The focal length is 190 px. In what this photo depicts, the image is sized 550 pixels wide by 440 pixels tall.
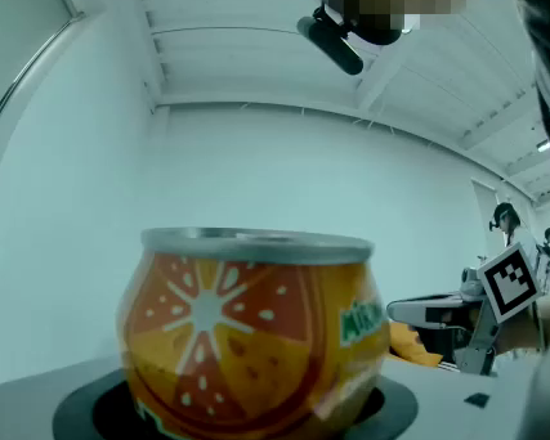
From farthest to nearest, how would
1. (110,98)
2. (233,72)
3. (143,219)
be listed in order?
1. (233,72)
2. (143,219)
3. (110,98)

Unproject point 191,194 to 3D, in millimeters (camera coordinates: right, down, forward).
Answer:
(-645, -210, 1430)

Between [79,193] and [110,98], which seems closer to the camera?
[79,193]

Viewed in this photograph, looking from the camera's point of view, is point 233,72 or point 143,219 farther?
point 233,72

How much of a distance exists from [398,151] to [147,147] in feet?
8.398

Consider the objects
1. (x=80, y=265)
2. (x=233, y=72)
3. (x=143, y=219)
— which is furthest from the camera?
(x=233, y=72)

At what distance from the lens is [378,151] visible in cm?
199.7

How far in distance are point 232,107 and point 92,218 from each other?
155.3cm

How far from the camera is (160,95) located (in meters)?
1.454

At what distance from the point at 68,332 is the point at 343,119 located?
2.723 metres

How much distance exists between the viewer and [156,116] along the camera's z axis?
4.910 feet

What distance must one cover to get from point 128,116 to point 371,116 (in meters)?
2.222

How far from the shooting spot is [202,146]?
5.143ft

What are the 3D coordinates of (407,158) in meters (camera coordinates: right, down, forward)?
(1.541, -0.731, 2.107)

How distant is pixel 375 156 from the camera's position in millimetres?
1967

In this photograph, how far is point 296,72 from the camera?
1646mm

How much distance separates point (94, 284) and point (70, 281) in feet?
0.581

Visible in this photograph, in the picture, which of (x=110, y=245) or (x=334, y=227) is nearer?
(x=110, y=245)

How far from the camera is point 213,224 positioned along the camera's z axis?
1.410 m

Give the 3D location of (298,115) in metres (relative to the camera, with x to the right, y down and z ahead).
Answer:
(0.250, -1.039, 1.873)

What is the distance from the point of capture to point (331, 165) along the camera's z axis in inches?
70.84

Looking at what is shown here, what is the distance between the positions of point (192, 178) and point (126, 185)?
1.679 feet

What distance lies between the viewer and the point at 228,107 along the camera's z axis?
5.684 ft
